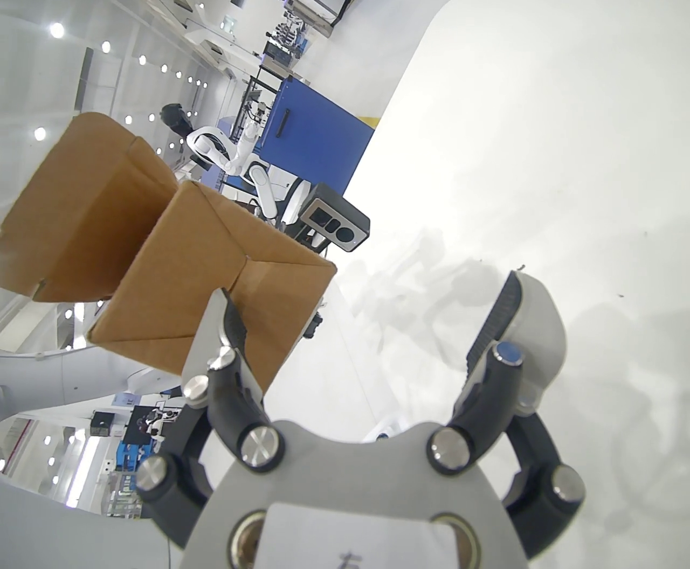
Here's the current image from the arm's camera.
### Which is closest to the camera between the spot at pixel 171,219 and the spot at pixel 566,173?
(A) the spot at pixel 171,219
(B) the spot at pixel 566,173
A

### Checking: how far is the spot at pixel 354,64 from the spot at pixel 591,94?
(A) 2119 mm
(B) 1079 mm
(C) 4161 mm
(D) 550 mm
C

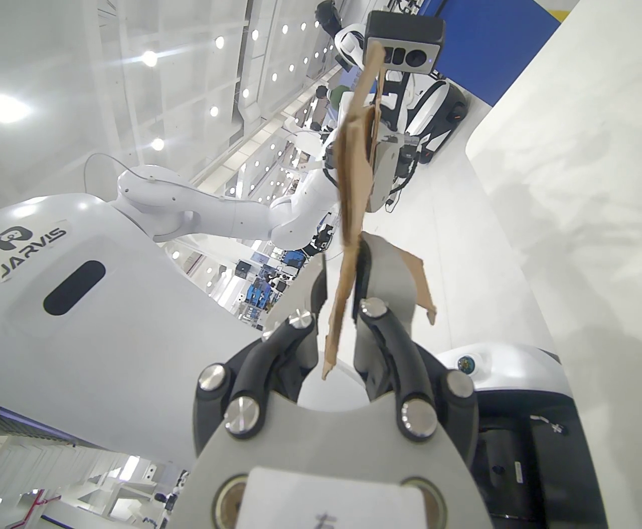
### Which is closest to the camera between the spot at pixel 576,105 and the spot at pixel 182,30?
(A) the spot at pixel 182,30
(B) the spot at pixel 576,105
B

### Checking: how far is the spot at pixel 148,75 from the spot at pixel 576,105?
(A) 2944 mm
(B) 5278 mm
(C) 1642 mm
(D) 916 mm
B

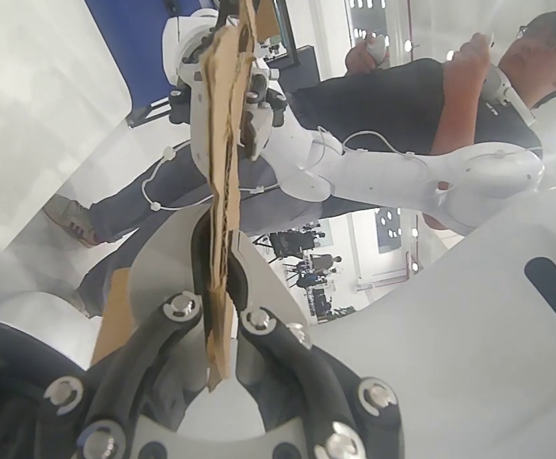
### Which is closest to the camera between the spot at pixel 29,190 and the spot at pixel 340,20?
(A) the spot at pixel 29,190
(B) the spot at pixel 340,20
A

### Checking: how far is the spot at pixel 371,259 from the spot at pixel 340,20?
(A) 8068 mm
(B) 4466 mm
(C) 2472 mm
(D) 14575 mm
B

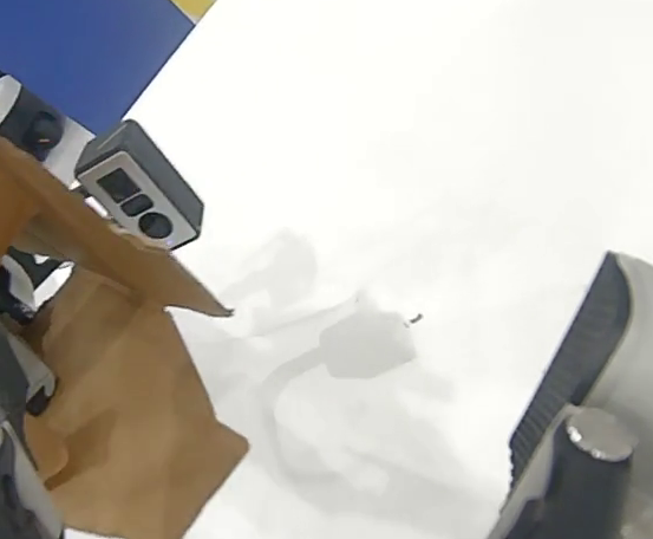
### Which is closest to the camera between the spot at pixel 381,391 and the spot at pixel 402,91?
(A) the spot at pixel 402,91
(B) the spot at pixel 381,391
B

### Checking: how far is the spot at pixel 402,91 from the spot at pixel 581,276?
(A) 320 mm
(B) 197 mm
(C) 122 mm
B

